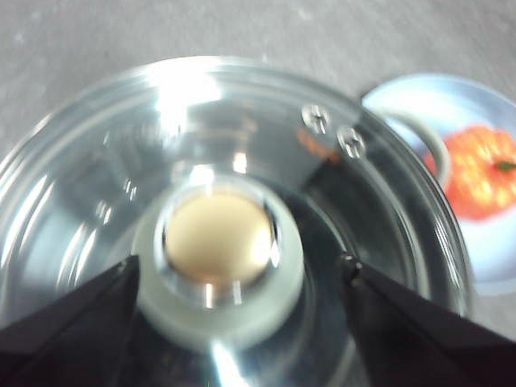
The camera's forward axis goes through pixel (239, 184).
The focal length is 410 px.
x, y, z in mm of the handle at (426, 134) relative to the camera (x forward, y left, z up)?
(248, -114, 31)

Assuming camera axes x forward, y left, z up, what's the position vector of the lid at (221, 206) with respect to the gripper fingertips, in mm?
(14, 6, 19)

